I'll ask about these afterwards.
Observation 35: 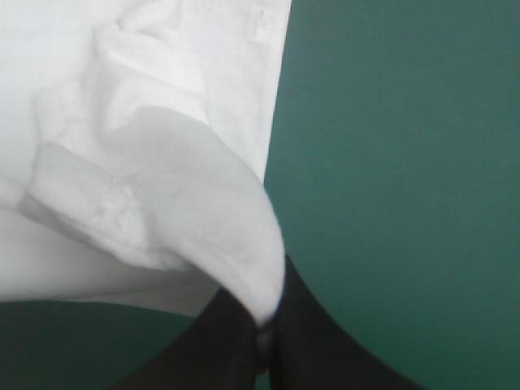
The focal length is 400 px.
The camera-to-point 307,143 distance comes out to 26.5 cm.
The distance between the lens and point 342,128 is 26.7 cm.
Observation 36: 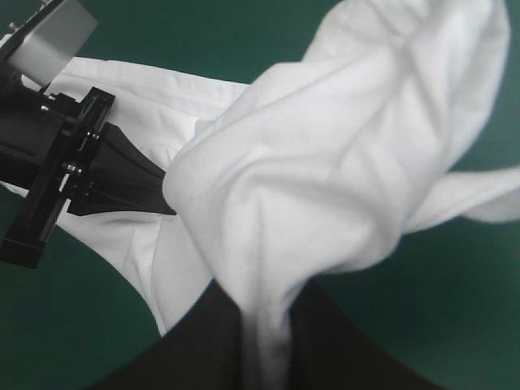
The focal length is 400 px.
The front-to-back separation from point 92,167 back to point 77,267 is 13.2 cm.
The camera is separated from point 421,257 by 22.7 cm.
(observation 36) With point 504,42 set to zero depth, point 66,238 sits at 14.8 cm.
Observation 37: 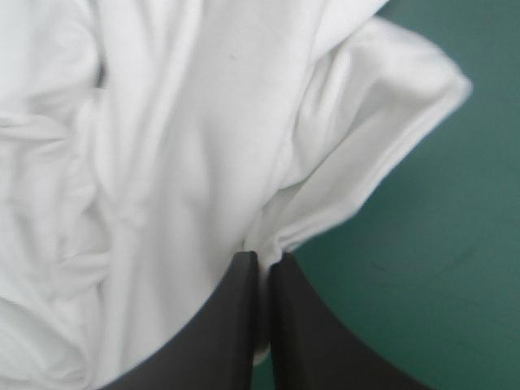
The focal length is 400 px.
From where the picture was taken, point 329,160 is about 16.0 cm away.
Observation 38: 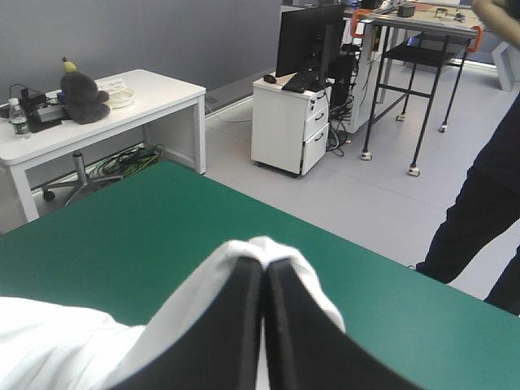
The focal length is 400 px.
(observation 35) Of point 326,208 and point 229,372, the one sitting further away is point 326,208.
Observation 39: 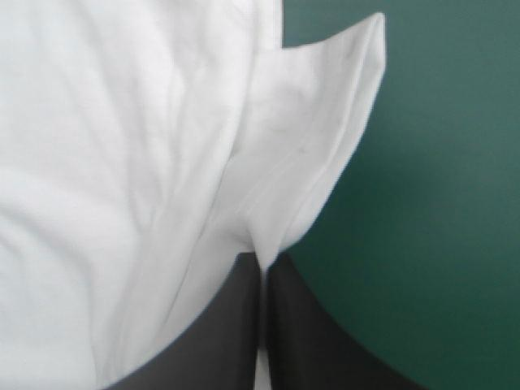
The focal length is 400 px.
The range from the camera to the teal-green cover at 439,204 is 16.6 cm.
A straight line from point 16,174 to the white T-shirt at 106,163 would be 4.1 cm long.
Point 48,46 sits 17.5 cm from the camera.
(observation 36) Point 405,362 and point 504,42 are 18.3 cm apart.
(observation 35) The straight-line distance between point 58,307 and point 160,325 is 6.2 cm.
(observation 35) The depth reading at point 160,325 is 26.3 cm.
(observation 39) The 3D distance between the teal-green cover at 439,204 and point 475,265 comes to 3.1 cm.
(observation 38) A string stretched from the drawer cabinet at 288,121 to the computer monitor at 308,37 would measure 54.4 cm.
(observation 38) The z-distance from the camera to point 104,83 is 223.2 cm.
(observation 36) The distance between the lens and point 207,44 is 32.3 cm.
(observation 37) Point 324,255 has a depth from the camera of 19.3 cm.
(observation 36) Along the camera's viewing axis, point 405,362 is 22.3 cm out.
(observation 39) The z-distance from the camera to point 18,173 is 18.5 cm.
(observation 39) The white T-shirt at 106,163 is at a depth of 18.5 cm.
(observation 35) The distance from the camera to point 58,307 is 25.0 cm.
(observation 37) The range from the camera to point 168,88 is 17.0 cm.
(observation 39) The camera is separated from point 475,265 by 17.1 cm.
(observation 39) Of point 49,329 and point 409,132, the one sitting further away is point 49,329.
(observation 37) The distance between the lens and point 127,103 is 17.7 cm.
